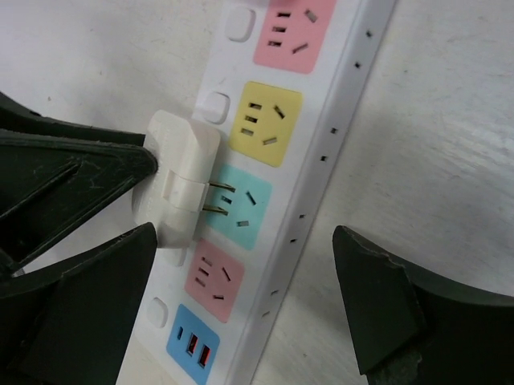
Measured along the approach axis, the fingertips are short of the white plug by 13 millimetres.
The side of the gripper that the white power strip is on is the right.
In the gripper's forward direction, the gap from the tips to the white power strip measures 16 millimetres.
Horizontally, the white plug is offset from the gripper to the left.
